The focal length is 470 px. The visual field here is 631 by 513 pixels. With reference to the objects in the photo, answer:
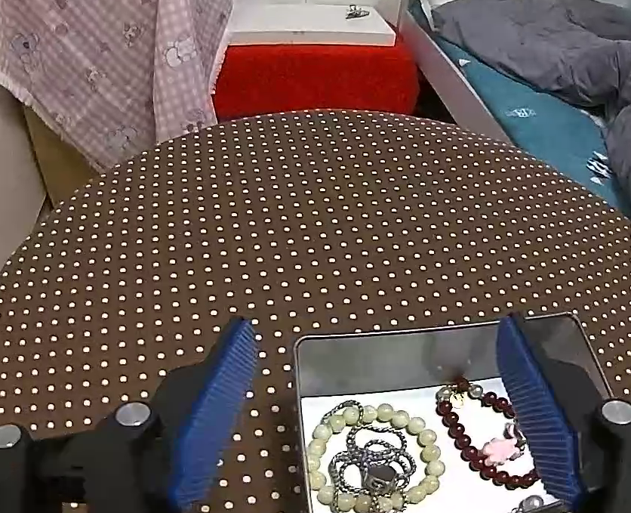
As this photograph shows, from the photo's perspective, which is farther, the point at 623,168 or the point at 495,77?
the point at 495,77

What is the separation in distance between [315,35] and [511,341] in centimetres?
146.7

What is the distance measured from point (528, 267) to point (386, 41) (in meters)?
1.294

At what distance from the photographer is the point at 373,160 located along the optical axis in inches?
15.57

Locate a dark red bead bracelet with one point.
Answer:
(463, 439)

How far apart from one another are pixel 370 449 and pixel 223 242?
0.172 meters

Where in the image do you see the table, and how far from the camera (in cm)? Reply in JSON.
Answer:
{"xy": [298, 229], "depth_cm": 33.6}

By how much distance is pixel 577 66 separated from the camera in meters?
1.046

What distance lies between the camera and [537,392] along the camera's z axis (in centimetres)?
8.6

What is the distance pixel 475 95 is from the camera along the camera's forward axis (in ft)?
3.764

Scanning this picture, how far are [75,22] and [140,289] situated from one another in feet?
2.813

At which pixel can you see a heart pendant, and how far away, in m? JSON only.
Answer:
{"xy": [373, 467], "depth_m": 0.221}

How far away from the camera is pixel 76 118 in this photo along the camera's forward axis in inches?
38.69

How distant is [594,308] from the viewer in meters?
0.298

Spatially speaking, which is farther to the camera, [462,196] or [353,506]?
[462,196]

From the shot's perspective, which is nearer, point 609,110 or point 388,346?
point 388,346

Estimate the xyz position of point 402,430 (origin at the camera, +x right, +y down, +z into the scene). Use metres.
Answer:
(0.044, 0.095, 0.237)

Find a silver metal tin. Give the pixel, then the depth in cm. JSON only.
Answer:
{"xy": [426, 342], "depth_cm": 21.2}

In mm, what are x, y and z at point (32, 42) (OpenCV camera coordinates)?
(-669, -455, 840)

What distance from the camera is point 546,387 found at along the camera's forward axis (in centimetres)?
8.3

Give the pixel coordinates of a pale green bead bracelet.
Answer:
[426, 437]

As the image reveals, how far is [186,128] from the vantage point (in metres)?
0.967
